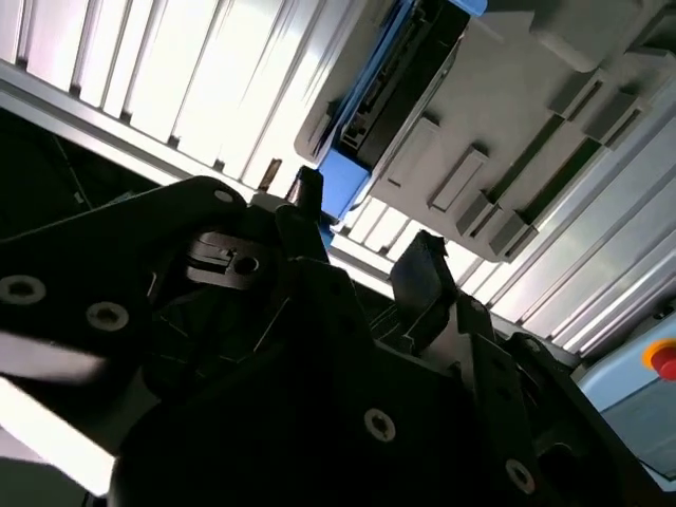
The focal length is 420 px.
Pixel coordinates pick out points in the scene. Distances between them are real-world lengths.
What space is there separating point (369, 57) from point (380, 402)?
27.1cm

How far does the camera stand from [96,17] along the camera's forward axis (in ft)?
0.943

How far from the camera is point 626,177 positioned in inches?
13.15

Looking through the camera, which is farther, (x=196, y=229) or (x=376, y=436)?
(x=196, y=229)

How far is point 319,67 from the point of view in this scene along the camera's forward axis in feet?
0.982

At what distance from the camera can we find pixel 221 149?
33.3cm

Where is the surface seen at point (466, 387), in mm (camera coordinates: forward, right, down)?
(86, 27, 28)

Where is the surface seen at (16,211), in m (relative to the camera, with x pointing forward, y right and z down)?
(1.244, -0.964, -0.120)

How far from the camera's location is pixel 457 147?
0.315 metres

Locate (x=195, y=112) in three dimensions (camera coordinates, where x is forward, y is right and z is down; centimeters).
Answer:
(31.8, -10.8, -10.7)

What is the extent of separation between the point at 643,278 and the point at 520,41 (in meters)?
0.251

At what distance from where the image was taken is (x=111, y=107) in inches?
12.50

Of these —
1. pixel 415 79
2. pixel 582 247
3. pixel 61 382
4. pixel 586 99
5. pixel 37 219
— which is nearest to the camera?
pixel 61 382

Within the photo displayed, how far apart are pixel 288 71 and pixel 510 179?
7.35 inches

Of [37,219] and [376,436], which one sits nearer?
[376,436]

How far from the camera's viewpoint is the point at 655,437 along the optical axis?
438 millimetres

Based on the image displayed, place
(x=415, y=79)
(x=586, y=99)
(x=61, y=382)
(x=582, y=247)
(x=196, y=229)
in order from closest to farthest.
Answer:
(x=61, y=382) → (x=196, y=229) → (x=415, y=79) → (x=586, y=99) → (x=582, y=247)

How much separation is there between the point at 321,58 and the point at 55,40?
7.51 inches

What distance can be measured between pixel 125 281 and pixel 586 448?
0.332ft

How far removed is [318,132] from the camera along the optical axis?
11.41 inches

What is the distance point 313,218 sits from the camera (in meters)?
0.124

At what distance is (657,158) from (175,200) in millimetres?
375
